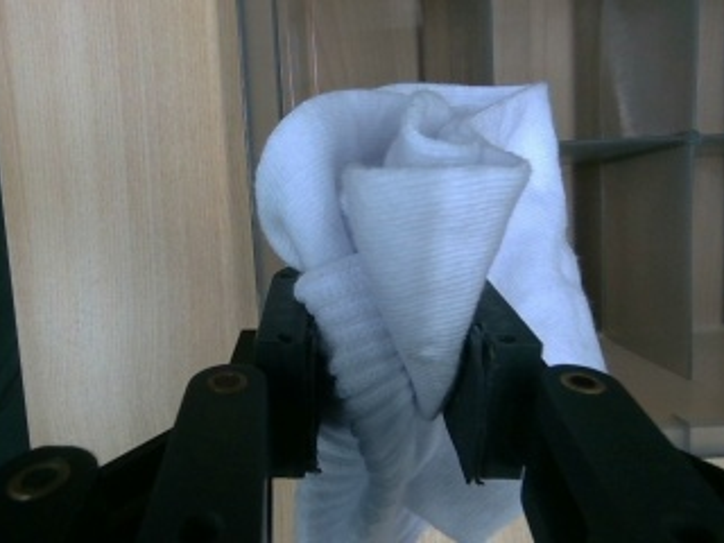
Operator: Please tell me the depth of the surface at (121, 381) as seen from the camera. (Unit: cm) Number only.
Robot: 19.8
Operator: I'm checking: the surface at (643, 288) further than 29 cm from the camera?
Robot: nope
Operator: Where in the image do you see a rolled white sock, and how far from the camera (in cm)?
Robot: (419, 238), 7.7 cm
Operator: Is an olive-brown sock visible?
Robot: nope
